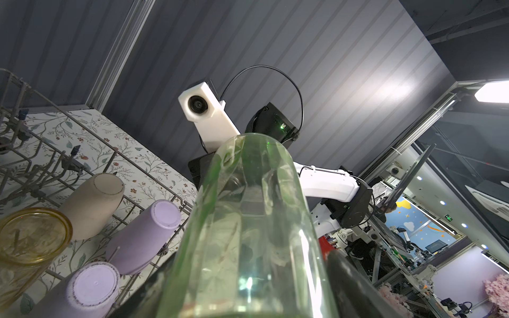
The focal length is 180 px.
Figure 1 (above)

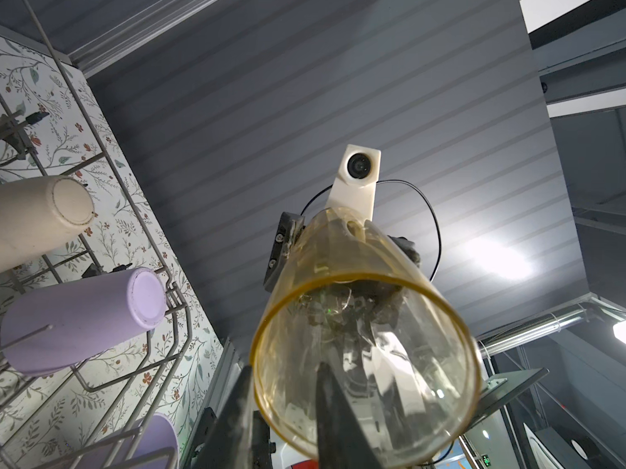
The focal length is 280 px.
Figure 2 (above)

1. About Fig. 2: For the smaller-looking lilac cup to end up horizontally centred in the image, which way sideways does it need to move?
right
